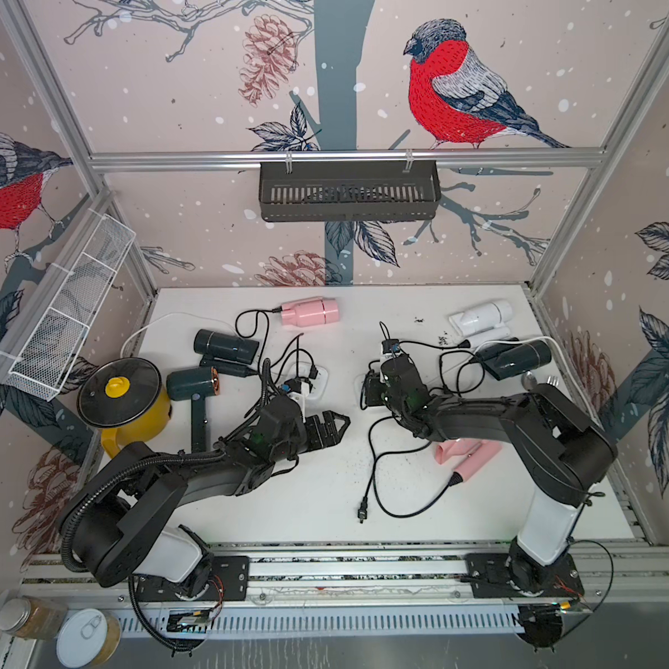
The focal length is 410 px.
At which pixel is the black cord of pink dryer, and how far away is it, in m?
(275, 310), 1.144 m
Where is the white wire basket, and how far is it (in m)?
(43, 365), 0.734 m
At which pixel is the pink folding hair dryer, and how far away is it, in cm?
(311, 311), 109.8 cm
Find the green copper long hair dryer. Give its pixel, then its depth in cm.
(195, 384), 94.4 cm
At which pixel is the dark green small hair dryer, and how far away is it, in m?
(231, 356), 1.036 m
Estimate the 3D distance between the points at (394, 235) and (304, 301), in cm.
31.5
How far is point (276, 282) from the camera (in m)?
1.27
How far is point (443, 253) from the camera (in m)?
1.19
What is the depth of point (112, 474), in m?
0.44
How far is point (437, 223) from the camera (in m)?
1.12
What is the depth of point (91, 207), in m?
0.91
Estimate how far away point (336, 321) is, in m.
1.12
